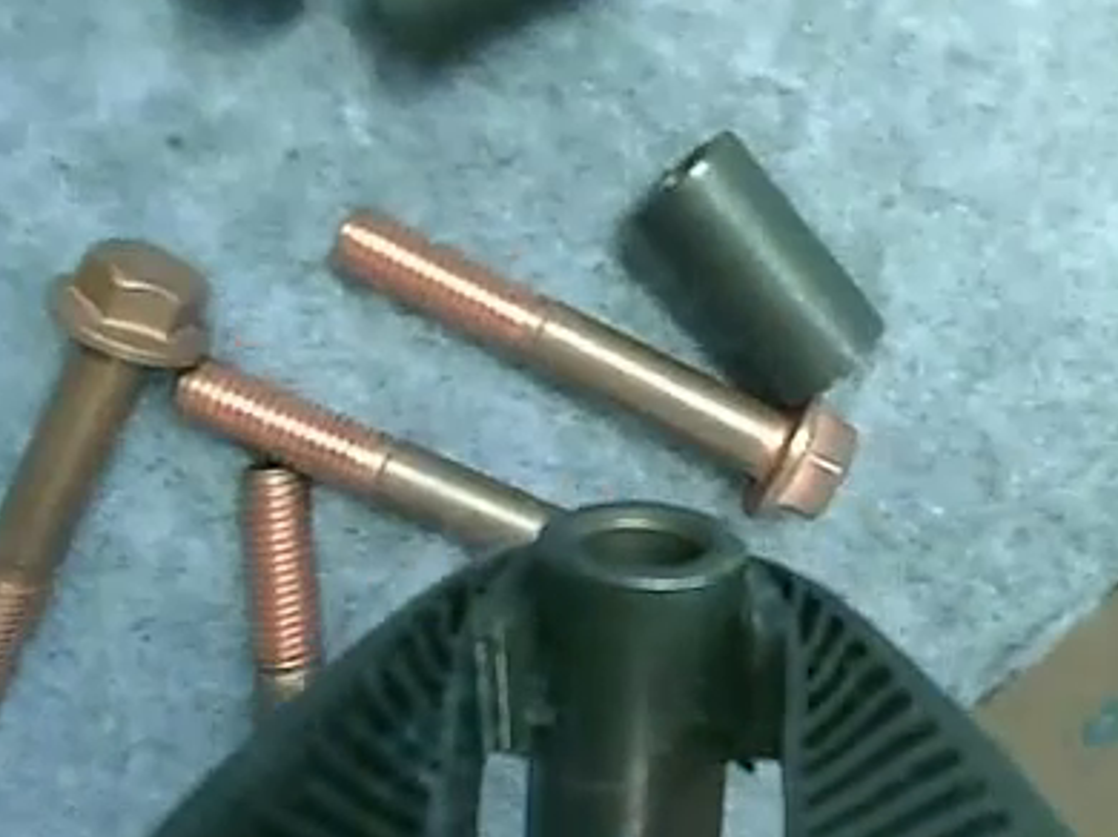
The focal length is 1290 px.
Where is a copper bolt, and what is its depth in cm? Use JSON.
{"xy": [795, 454], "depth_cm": 16.9}
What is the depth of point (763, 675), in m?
0.11
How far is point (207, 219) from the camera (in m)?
0.17
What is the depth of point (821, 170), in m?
0.18
